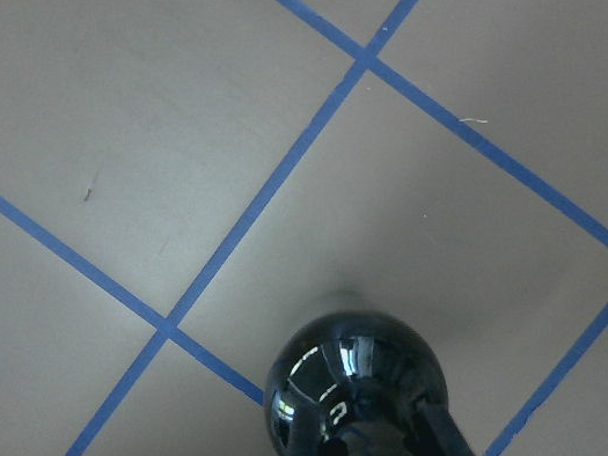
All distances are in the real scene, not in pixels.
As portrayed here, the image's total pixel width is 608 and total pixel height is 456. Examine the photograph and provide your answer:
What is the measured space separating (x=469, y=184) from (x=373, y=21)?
0.131 metres

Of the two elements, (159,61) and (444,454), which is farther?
(159,61)

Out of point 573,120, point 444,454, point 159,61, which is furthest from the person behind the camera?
point 159,61

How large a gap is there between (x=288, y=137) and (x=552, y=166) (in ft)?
0.603

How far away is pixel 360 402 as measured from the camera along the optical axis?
0.188 metres

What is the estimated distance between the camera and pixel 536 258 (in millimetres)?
365

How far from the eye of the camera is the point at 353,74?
373mm

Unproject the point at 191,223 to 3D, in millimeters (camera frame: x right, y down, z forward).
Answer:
(-80, -3, 389)

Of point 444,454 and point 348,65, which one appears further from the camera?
point 348,65

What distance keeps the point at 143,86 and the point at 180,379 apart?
0.212 metres

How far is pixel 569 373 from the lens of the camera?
365 mm

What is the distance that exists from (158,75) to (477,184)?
0.237 metres

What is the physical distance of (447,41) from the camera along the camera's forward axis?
14.41 inches

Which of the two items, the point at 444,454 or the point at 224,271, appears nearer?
the point at 444,454

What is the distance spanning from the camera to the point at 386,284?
0.376 metres

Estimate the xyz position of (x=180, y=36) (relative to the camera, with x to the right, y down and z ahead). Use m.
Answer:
(-0.087, -0.134, 0.385)

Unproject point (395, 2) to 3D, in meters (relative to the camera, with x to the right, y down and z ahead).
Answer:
(0.063, -0.154, 0.369)

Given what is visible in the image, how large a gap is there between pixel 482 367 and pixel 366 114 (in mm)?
197

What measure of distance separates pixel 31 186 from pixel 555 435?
0.417 metres

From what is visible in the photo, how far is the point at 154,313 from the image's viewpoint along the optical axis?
394mm

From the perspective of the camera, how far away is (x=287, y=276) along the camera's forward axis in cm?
38.3

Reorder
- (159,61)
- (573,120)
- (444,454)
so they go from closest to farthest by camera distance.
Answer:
(444,454) < (573,120) < (159,61)

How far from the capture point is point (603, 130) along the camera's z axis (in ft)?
1.172
